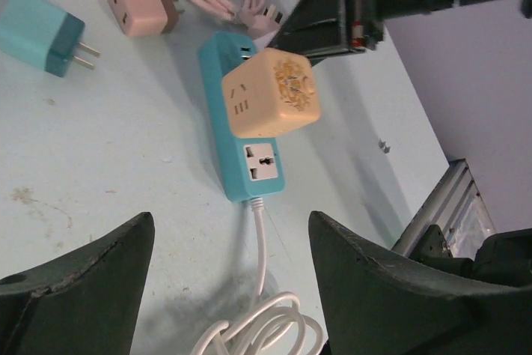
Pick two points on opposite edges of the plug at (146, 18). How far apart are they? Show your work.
Real size ~ 5.2 cm
Opposite edges: (116, 18), (178, 18)
Apparent size = 178 - 116 = 62 px
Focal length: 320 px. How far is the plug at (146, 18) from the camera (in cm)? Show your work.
Depth = focal length * real size / apparent size = 320 * 5.2 / 62 = 26.8 cm
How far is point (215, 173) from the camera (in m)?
0.301
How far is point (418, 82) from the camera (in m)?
0.616
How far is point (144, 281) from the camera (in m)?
0.134
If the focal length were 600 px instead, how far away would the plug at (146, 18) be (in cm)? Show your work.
Depth = focal length * real size / apparent size = 600 * 5.2 / 62 = 50.3 cm
